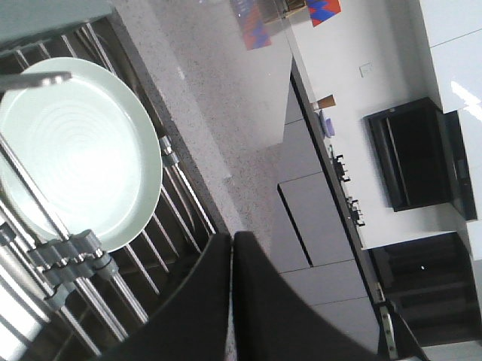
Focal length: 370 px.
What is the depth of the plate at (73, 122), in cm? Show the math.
Actual span ≈ 18.8 cm
Endpoints: (33, 64), (145, 225)
Apparent span = √((145 − 33)² + (225 − 64)²) = 196 px
Depth = focal length × actual span ÷ apparent span = 370 × 18.8 ÷ 196 = 35.5 cm
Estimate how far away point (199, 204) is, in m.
0.497
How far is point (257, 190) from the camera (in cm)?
70.7
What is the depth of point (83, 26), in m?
0.394
